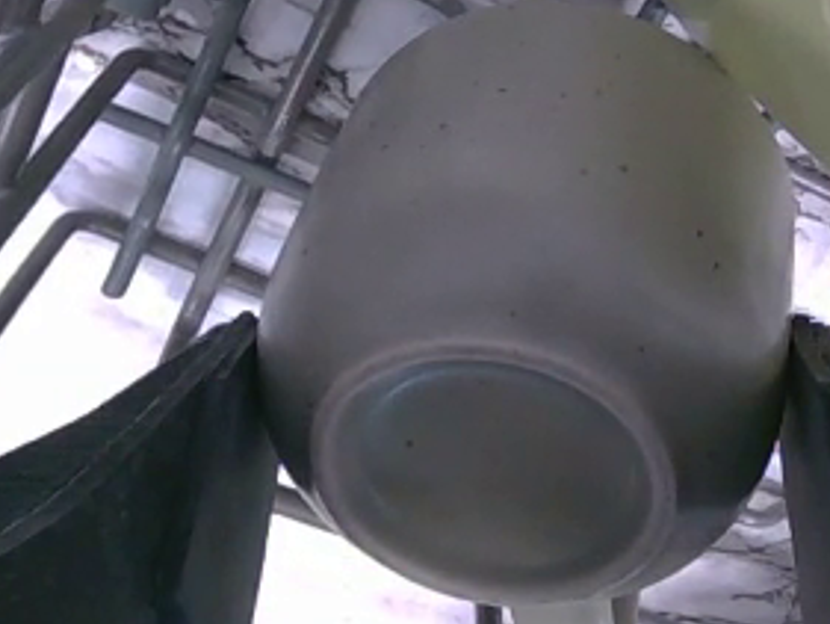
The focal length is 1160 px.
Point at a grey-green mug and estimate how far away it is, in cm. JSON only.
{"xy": [530, 294], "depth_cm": 10.7}
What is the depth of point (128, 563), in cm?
7.4
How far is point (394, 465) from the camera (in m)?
0.11
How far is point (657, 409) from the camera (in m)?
0.11
